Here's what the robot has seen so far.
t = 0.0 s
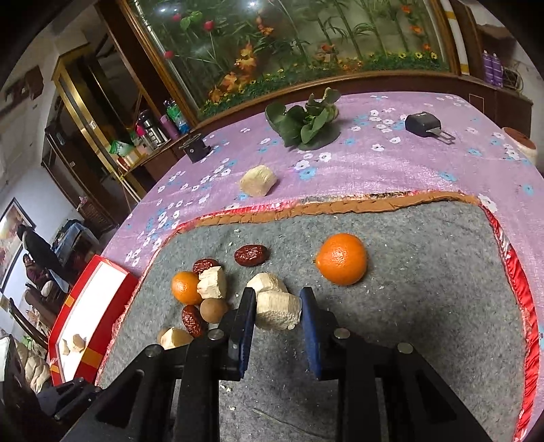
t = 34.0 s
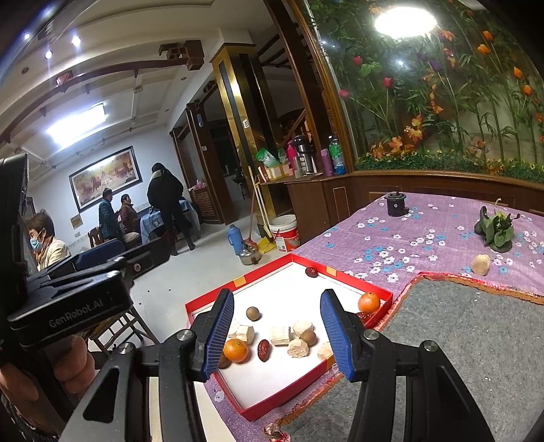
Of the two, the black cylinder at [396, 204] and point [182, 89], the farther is point [182, 89].
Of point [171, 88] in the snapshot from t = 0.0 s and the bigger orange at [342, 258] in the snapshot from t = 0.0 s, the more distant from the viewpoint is point [171, 88] in the snapshot from t = 0.0 s.
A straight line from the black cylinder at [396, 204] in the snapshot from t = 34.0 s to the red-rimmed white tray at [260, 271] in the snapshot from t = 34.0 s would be 17.6in long.
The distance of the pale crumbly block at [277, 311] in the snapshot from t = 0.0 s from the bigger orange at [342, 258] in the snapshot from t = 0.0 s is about 2.0in.
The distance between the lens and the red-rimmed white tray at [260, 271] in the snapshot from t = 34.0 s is 17.4in.
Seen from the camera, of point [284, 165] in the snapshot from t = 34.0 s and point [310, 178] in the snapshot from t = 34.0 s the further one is point [284, 165] in the snapshot from t = 34.0 s.
